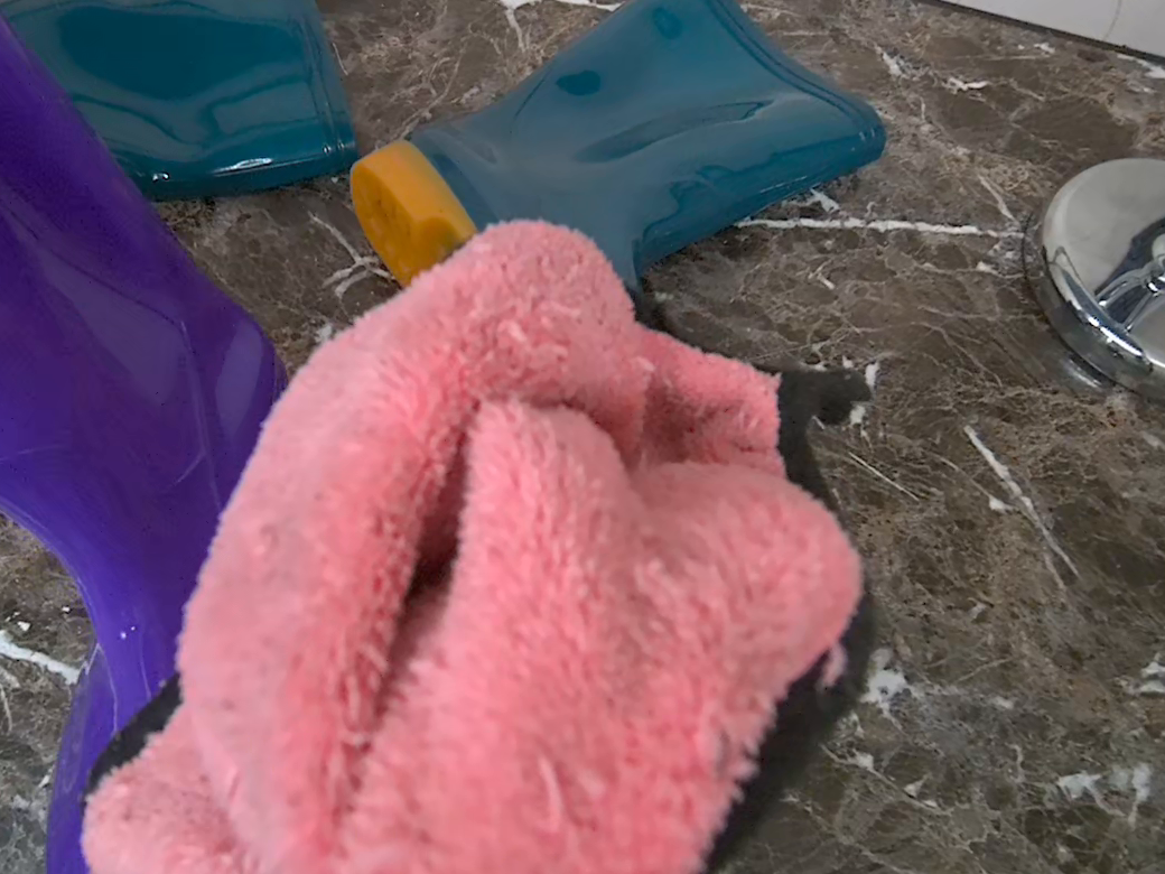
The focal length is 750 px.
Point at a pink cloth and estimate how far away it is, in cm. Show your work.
Location: (527, 587)
Opposite edges: (222, 525), (730, 803)
Size in the image = sqrt((730 - 222)^2 + (803 - 525)^2) = 579 px
Actual size ≈ 5.7 cm
Depth = focal length * actual size / size in the image = 750 * 5.7 / 579 = 7.4 cm
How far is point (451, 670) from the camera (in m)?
0.067
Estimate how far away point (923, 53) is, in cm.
49.9
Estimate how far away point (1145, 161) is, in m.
0.441
